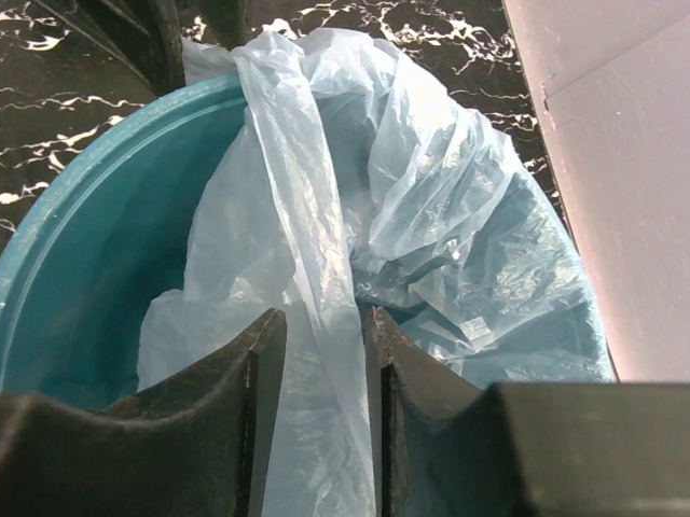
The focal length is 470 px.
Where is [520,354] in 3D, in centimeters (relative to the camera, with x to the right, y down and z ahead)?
(8.7, 4.8, 23.1)

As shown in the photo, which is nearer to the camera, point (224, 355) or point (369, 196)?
point (224, 355)

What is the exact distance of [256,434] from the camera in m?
0.091

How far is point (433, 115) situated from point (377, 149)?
0.028 meters

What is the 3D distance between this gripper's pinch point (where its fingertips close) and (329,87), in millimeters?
85

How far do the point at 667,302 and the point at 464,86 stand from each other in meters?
0.362

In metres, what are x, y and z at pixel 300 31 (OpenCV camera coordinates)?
(-0.048, -0.246, 0.507)

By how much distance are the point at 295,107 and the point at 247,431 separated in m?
0.104

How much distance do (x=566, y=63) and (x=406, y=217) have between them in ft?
1.753

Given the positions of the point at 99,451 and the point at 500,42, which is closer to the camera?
the point at 99,451

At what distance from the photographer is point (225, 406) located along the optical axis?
71 mm

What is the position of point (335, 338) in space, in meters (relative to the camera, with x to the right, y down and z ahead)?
(-0.003, 0.026, 0.152)

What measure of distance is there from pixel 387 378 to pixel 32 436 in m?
0.063

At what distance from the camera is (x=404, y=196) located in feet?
0.673

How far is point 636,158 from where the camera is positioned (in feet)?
1.831

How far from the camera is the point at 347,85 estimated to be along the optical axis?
0.576ft

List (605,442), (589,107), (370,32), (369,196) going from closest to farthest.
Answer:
(605,442) → (369,196) → (370,32) → (589,107)

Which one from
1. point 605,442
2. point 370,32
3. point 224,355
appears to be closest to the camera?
point 605,442

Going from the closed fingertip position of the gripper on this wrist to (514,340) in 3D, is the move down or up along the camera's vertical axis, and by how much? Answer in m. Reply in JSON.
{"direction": "down", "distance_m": 0.022}

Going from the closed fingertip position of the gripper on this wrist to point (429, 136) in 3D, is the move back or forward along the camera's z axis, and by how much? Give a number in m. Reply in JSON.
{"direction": "forward", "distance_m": 0.045}

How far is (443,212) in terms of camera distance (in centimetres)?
21.4

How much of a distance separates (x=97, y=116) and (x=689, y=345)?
2.215 feet

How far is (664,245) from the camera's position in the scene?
54.6 cm

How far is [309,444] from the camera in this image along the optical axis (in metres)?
0.166

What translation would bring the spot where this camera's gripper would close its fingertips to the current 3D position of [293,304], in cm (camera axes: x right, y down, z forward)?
(-1.1, -0.3, 1.8)

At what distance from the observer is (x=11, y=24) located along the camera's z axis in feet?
1.288

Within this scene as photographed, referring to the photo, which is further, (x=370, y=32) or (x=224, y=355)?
(x=370, y=32)
